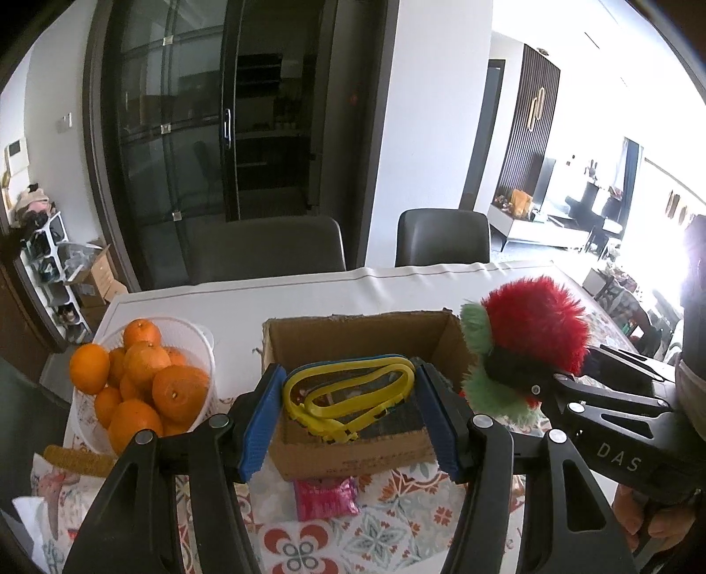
[request] Need depth of point (208, 145) from the camera.
[reply] Approximately 3.5 feet.
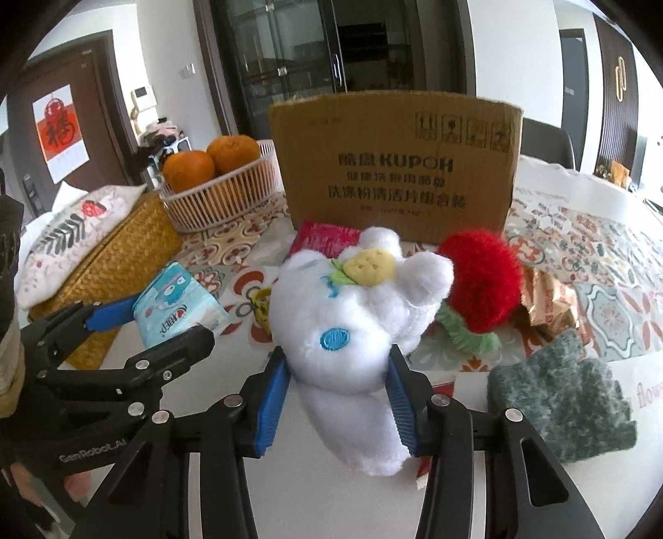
[request] Need depth of point (254, 339) from the camera.
[reply] Approximately 0.7 feet.
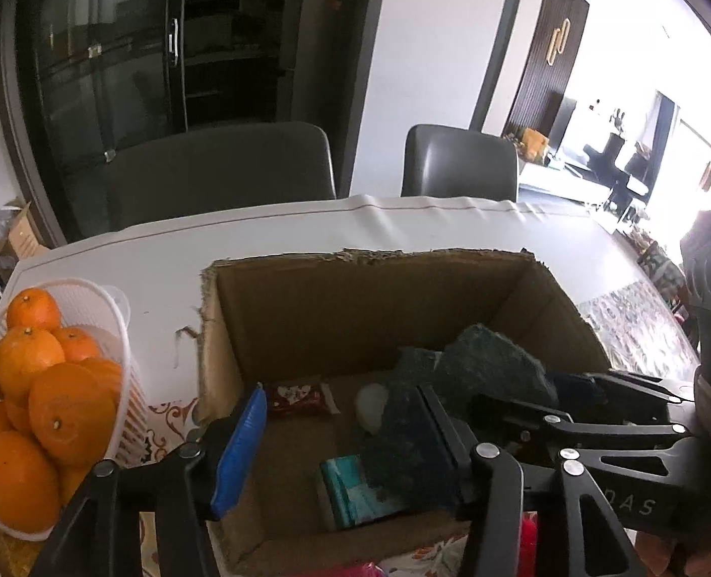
[request] Need depth of point (280, 73) from the camera.
[reply] Approximately 3.7 feet.
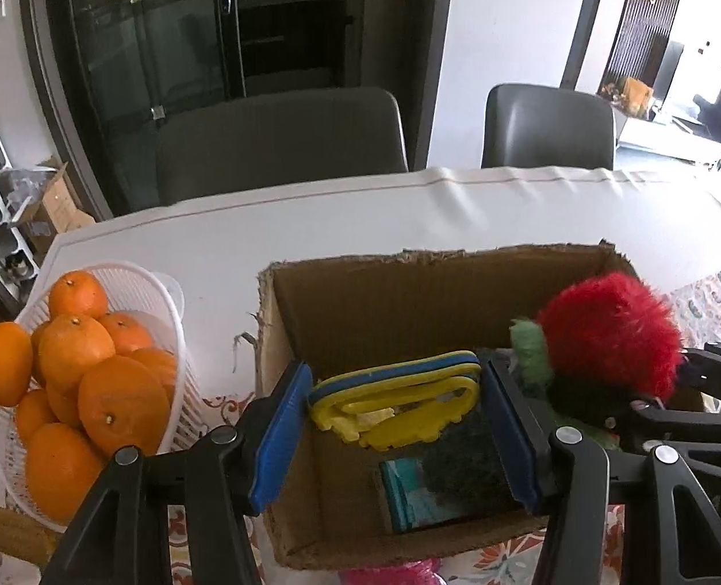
[request] Need depth of point (572, 318) from the camera.
[reply] Approximately 0.4 feet.
